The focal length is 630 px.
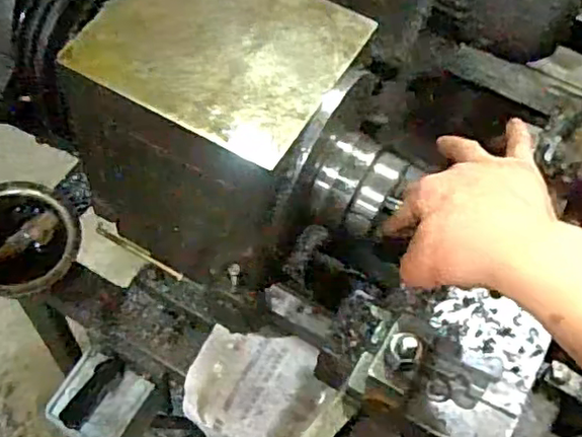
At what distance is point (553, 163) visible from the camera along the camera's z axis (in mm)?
595

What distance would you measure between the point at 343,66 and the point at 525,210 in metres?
0.158

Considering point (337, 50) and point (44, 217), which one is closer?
point (337, 50)

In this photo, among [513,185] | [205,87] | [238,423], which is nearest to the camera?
[513,185]

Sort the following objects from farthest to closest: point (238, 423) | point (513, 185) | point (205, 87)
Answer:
point (238, 423)
point (205, 87)
point (513, 185)

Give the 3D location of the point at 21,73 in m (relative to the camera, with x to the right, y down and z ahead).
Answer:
(-0.230, -0.120, 0.534)

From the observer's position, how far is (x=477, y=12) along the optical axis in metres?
0.698

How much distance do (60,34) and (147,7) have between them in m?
0.116

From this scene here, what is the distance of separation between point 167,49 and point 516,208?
0.255 m

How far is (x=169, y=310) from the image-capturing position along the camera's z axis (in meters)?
0.662

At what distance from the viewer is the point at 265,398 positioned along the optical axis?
0.605 metres

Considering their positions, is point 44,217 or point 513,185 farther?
point 44,217

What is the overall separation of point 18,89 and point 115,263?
0.217 metres

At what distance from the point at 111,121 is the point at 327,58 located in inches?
8.47

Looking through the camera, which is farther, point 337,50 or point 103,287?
point 103,287

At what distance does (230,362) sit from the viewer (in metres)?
0.621

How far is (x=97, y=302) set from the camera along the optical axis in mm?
674

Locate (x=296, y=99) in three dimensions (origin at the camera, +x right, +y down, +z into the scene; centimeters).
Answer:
(0.1, -7.6, 44.3)

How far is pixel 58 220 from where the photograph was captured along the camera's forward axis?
66.3 centimetres

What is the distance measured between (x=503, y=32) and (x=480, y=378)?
410 mm

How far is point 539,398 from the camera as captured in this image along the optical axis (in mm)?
503

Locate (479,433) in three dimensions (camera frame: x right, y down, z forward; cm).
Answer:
(12.6, 14.7, 42.4)

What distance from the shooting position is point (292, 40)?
47.0cm
